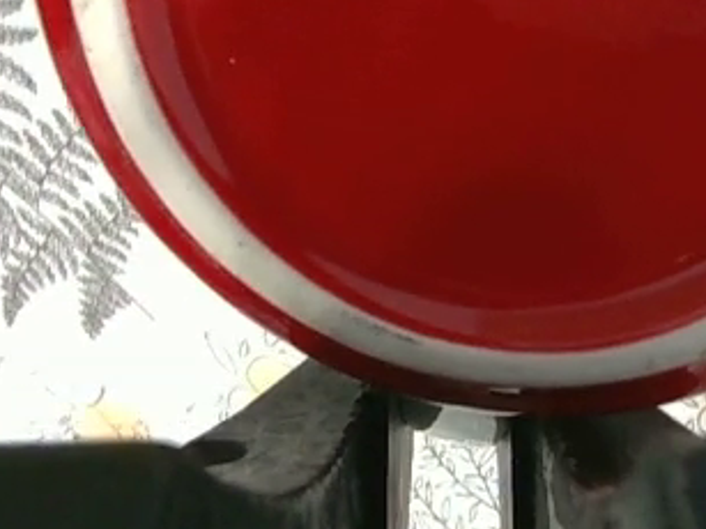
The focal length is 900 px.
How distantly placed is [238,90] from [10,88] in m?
0.105

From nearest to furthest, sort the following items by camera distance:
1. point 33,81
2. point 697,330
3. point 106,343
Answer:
point 697,330 → point 33,81 → point 106,343

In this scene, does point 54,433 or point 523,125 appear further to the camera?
point 54,433

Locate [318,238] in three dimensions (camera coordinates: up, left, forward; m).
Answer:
(0.003, 0.003, 0.093)

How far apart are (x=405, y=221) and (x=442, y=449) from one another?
11.2cm

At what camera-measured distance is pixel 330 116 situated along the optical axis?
89 mm

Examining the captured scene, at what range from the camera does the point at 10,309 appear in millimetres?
204

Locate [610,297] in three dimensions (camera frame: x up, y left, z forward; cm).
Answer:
(-0.3, -2.6, 8.8)

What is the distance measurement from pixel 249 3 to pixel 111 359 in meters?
0.131

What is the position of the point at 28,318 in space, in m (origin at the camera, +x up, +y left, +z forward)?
(-0.011, 0.069, 0.205)

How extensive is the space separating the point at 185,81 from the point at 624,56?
0.043 m

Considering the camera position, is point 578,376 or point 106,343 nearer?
point 578,376

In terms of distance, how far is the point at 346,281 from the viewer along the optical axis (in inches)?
3.58

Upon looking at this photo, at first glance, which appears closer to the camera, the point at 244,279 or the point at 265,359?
the point at 244,279

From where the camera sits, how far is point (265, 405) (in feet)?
0.301

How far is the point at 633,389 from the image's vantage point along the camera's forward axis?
8.5cm

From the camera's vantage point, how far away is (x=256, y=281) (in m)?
0.089

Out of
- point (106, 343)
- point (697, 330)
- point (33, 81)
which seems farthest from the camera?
point (106, 343)

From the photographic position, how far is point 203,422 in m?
0.206

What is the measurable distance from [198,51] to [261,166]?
0.042 feet

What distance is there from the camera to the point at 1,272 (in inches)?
7.90

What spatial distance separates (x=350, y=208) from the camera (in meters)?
0.091

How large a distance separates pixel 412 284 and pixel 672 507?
5.8cm
